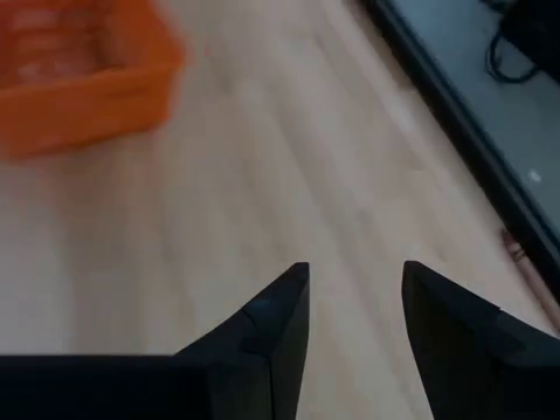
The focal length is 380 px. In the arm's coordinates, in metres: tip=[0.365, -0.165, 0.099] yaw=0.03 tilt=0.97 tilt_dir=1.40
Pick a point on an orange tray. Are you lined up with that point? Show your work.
Orange tray: at (48, 70)
Where the gripper would land, going straight down: (287, 354)
Gap right in the image: about -0.162 m
Gap up in the image: about 0.156 m
Image right, in the arm's axes = (cos(yaw), sin(yaw)) = (cos(0.03), sin(0.03)) = (1.000, 0.030)
Image up, in the arm's axes = (-sin(yaw), cos(yaw)) = (-0.030, 1.000)
Move = gap right * image right + gap up * image up = -0.162 * (1.000, 0.030) + 0.156 * (-0.030, 1.000) = (-0.167, 0.151) m
New position = tip + move = (0.365, -0.165) + (-0.167, 0.151) = (0.198, -0.014) m
Length of the move = sqrt((-0.167)^2 + 0.151^2) = 0.225 m
Lined up (within 0.02 m)? 0.225 >= 0.02, so no
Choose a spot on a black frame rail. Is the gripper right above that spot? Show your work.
Black frame rail: at (492, 152)
Where the gripper would land, going straight down: (287, 354)
Gap right in the image: about 0.146 m
Gap up in the image: about 0.150 m
Image right, in the arm's axes = (cos(yaw), sin(yaw)) = (cos(0.03), sin(0.03)) = (1.000, 0.030)
Image up, in the arm's axes = (-sin(yaw), cos(yaw)) = (-0.030, 1.000)
Move = gap right * image right + gap up * image up = 0.146 * (1.000, 0.030) + 0.150 * (-0.030, 1.000) = (0.141, 0.154) m
New position = tip + move = (0.365, -0.165) + (0.141, 0.154) = (0.506, -0.011) m
Length of the move = sqrt(0.141^2 + 0.154^2) = 0.209 m
Lined up (within 0.02 m)? 0.209 >= 0.02, so no
